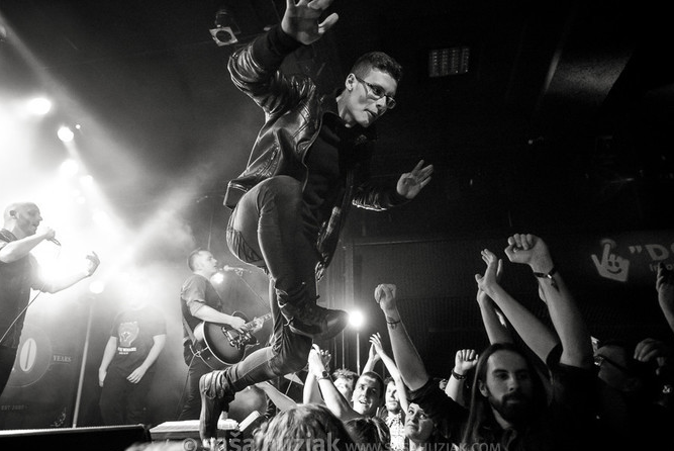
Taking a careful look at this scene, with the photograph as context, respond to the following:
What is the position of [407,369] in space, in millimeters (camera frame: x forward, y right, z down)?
(2311, 401, 815)

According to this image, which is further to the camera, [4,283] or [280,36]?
[4,283]

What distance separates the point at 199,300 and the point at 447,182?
14.9 feet

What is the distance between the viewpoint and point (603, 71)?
494 cm

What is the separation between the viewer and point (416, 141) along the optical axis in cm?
688

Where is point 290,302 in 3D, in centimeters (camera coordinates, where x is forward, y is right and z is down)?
(195, -22, 37)

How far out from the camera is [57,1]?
4457 millimetres

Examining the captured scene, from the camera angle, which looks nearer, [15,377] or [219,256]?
[15,377]

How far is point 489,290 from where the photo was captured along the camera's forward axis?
242 cm

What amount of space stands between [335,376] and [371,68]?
369 centimetres

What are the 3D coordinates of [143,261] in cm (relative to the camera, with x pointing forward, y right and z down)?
(728, -343, 64)

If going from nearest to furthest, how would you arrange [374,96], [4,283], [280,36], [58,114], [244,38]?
1. [280,36]
2. [374,96]
3. [4,283]
4. [244,38]
5. [58,114]

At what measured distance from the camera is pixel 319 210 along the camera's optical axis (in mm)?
2274

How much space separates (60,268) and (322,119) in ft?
23.7

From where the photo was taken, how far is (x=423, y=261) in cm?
705

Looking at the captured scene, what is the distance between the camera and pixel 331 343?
6.09 metres

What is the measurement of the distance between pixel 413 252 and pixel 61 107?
19.6 ft

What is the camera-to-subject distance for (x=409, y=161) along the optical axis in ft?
23.4

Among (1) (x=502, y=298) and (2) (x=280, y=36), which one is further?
(1) (x=502, y=298)

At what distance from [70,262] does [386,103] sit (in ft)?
23.2

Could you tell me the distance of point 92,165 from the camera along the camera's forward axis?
7.26 meters

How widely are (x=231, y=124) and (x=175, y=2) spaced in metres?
2.23

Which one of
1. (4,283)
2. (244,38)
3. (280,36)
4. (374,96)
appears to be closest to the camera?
(280,36)
